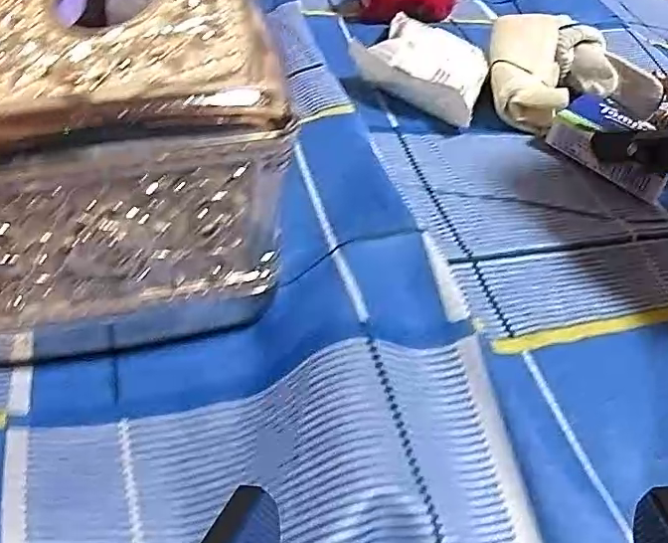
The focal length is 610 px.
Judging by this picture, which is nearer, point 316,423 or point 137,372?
point 316,423

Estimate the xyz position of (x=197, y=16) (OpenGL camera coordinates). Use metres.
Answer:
(-0.048, 0.085, -0.189)

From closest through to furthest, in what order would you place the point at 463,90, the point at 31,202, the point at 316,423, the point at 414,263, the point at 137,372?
the point at 31,202 → the point at 316,423 → the point at 137,372 → the point at 414,263 → the point at 463,90

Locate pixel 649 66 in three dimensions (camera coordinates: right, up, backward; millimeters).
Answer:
(262, 185, -456)

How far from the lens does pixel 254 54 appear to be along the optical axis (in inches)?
7.20

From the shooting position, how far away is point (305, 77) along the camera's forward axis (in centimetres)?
35.3

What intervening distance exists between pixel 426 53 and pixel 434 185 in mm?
100

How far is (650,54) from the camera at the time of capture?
18.57 inches

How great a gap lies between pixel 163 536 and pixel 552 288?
0.633 feet

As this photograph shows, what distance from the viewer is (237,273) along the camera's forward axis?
0.682 ft

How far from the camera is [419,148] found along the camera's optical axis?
1.084ft

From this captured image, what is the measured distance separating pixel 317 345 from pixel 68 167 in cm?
10.3

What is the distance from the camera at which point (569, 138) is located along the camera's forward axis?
335 mm

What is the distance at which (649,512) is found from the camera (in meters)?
0.095

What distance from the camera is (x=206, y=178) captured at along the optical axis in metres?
0.177

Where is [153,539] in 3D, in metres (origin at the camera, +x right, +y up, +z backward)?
(-0.057, -0.077, -0.165)

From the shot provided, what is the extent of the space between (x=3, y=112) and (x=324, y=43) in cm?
29.2

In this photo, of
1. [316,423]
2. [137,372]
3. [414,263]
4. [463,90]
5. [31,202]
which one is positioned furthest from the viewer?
[463,90]

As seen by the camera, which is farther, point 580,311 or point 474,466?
point 580,311

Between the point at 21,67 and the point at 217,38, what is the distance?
0.062 meters

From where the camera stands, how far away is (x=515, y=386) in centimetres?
22.0

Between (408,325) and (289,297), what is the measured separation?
0.048 metres

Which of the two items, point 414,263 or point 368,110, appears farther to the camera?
point 368,110
